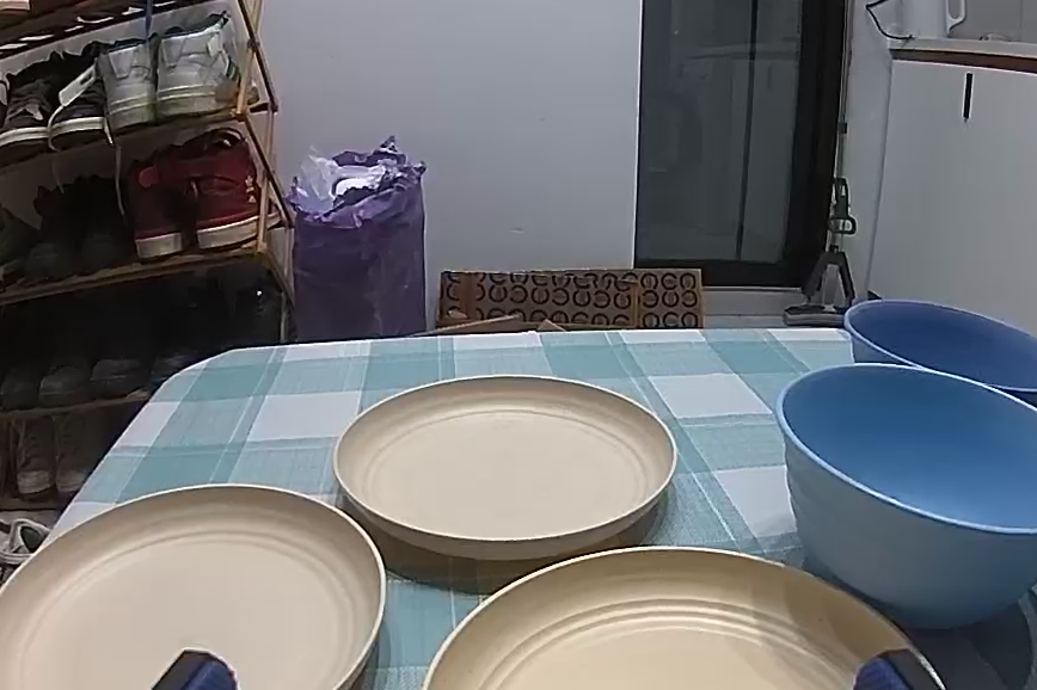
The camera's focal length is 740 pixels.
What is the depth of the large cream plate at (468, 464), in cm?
42.6
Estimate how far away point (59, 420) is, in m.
1.16
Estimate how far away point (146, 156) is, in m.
0.97
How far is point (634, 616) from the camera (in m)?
0.32
